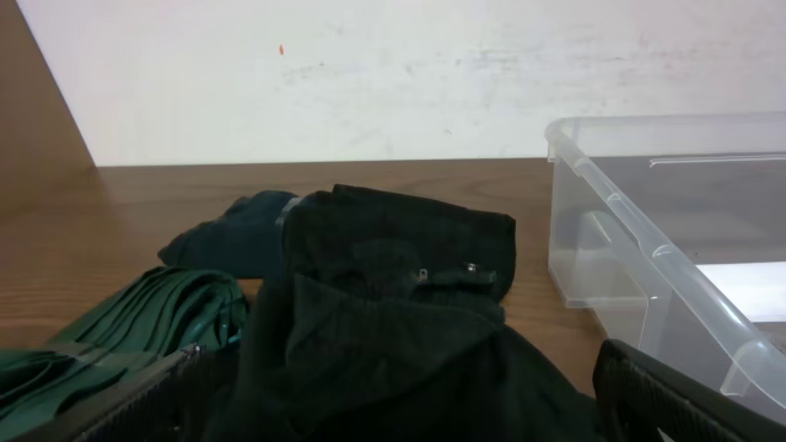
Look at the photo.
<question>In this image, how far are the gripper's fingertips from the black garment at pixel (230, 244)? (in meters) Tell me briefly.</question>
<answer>0.340 m.</answer>
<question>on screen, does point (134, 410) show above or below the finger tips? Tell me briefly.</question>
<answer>In the image, point (134, 410) is below the finger tips.</answer>
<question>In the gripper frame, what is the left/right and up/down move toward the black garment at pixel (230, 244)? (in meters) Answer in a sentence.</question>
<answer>It's 0.164 m left and 0.121 m down.</answer>
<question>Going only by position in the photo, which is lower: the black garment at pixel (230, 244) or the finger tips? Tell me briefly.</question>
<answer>The finger tips are lower in the photo.</answer>
